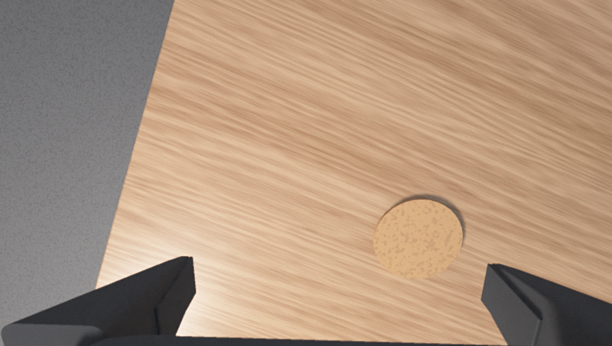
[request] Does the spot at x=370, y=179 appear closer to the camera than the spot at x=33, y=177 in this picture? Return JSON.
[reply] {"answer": true}
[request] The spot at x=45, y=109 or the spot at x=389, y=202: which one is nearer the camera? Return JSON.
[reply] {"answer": "spot at x=389, y=202"}
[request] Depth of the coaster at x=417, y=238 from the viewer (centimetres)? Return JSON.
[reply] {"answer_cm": 33.0}
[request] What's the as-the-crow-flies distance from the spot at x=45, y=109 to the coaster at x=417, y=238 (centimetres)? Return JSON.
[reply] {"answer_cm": 115.6}
